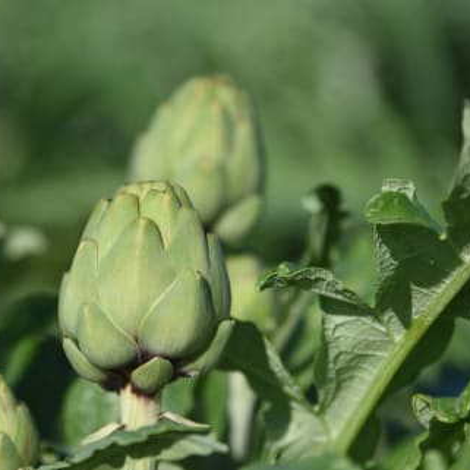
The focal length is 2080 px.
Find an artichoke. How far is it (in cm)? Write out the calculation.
Position in the image: (145, 292)
Opposite edges: (133, 387), (158, 182)
Span in pixels = √((158 − 133)² + (387 − 182)²) = 207 px
True span ≈ 10.2 cm
Depth = focal length × true span ÷ span in pixels = 2080 × 10.2 ÷ 207 = 102.5 cm
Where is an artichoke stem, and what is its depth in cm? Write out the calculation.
Position in the image: (138, 419)
Opposite edges: (129, 384), (141, 469)
Span in pixels = √((141 − 129)² + (469 − 384)²) = 86 px
True span ≈ 4.3 cm
Depth = focal length × true span ÷ span in pixels = 2080 × 4.3 ÷ 86 = 104.0 cm
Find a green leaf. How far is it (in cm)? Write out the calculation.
Position in the image: (145, 445)
Opposite edges: (41, 467), (223, 444)
Span in pixels = √((223 − 41)² + (467 − 444)²) = 183 px
True span ≈ 8.9 cm
Depth = focal length × true span ÷ span in pixels = 2080 × 8.9 ÷ 183 = 101.2 cm
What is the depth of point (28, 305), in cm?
136.3
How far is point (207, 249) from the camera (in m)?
1.031
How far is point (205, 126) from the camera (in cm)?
129.8
